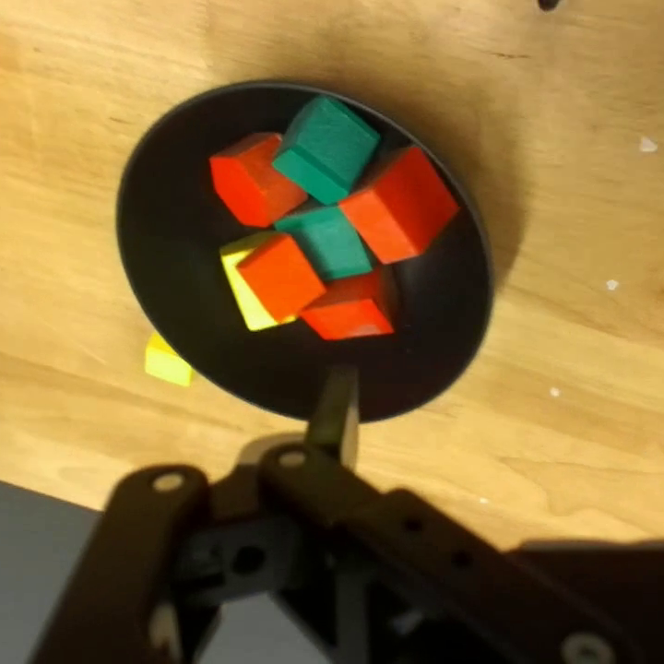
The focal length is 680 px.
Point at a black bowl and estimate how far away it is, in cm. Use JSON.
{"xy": [267, 365], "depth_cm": 35.7}
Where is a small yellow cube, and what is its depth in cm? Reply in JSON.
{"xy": [160, 365], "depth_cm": 40.8}
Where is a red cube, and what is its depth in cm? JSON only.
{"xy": [259, 195], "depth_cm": 30.1}
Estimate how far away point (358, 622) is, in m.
0.098
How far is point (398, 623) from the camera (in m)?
0.102
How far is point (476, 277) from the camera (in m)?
0.302
